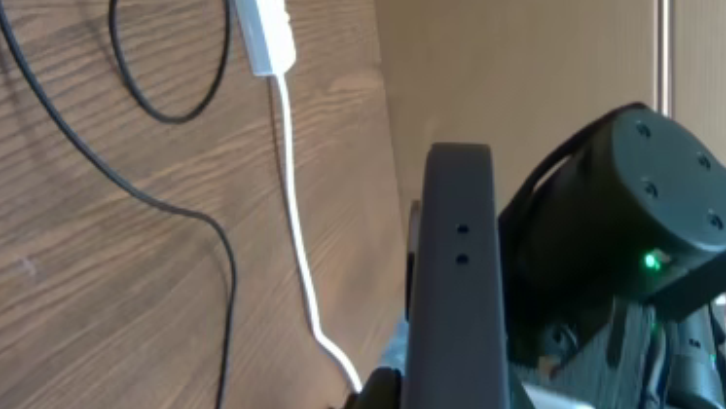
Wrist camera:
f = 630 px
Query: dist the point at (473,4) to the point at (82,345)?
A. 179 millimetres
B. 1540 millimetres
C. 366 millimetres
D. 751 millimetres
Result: D
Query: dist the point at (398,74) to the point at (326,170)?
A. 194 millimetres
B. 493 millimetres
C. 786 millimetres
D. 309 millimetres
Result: D
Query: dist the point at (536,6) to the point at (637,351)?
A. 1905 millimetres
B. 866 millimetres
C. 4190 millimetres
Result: B
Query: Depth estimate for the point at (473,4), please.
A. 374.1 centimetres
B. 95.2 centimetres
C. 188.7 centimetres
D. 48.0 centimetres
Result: B
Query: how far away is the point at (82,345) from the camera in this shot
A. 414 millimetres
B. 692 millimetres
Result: A
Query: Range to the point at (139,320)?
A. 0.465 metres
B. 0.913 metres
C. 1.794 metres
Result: A
